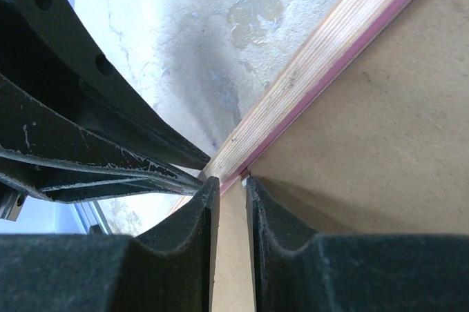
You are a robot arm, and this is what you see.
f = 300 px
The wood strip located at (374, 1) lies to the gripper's right.
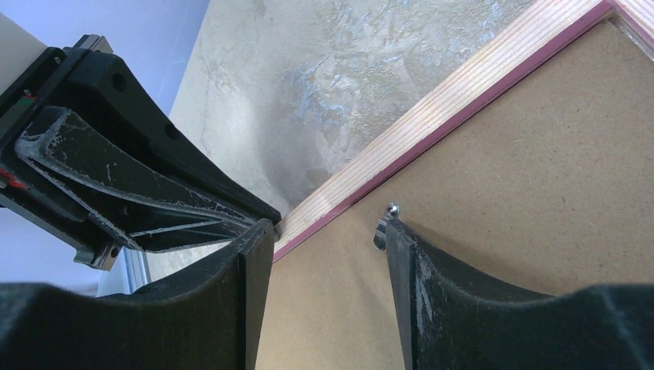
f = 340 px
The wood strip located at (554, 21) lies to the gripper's right.
